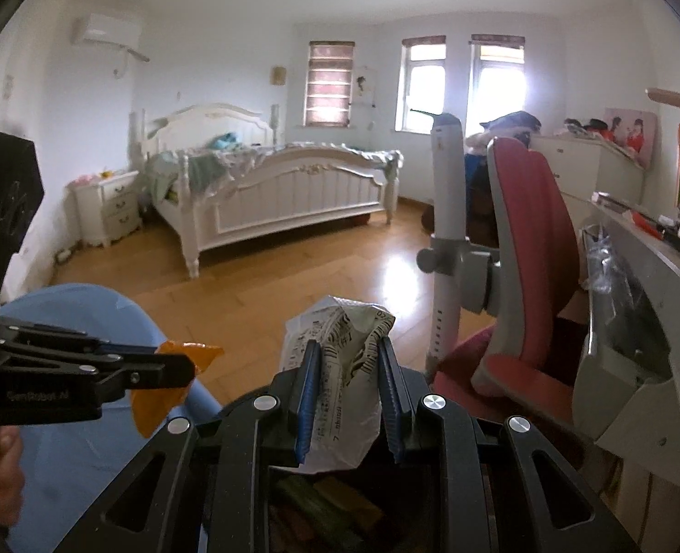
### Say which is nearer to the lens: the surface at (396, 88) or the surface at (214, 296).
the surface at (214, 296)

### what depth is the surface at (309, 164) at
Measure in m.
1.85 m

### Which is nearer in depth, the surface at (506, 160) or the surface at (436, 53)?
the surface at (506, 160)

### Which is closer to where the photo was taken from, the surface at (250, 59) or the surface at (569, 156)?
the surface at (569, 156)

